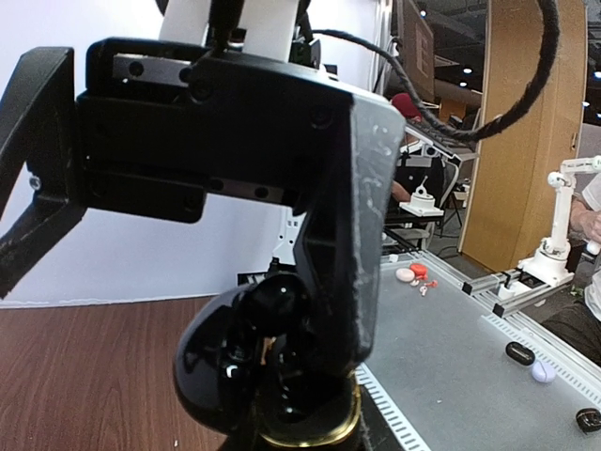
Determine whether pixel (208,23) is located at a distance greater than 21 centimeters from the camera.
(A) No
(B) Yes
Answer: (A) No
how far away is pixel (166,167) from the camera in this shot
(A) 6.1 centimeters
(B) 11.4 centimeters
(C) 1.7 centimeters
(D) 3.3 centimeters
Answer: (B) 11.4 centimeters
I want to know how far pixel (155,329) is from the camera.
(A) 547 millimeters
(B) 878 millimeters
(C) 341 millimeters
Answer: (A) 547 millimeters
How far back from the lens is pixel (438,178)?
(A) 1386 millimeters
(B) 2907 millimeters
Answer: (A) 1386 millimeters
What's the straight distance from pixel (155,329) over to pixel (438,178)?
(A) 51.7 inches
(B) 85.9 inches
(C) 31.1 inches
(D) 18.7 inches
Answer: (A) 51.7 inches
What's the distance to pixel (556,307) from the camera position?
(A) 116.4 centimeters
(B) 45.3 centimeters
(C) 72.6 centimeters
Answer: (C) 72.6 centimeters
